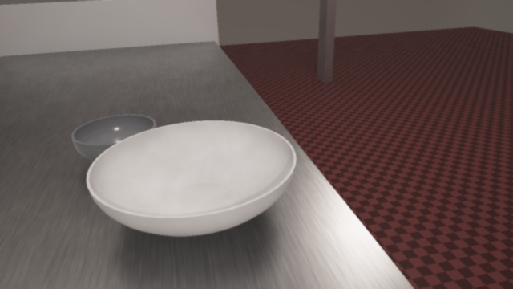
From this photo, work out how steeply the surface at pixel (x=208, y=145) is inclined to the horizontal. 45°
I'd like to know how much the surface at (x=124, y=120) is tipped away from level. 84°
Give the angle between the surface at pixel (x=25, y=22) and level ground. 90°
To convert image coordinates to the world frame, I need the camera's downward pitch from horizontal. 25°
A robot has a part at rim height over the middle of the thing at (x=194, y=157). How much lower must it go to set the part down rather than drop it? 45 mm
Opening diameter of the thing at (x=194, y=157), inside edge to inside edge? 166 mm
